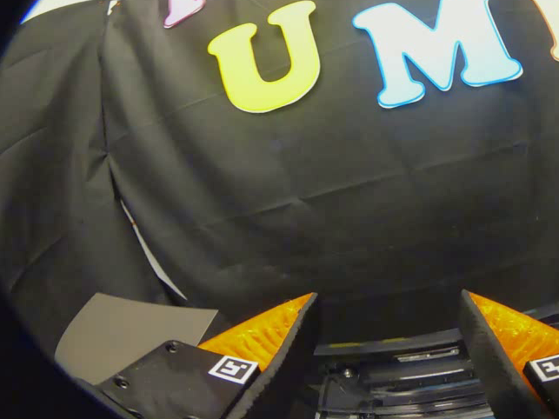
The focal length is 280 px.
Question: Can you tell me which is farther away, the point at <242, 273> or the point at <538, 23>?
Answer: point at <242, 273>

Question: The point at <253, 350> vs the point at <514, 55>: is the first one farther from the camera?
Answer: No

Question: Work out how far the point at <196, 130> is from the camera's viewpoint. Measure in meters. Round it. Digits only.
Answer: 0.79

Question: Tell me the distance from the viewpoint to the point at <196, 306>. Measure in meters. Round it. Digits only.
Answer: 0.99

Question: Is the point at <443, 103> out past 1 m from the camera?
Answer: No

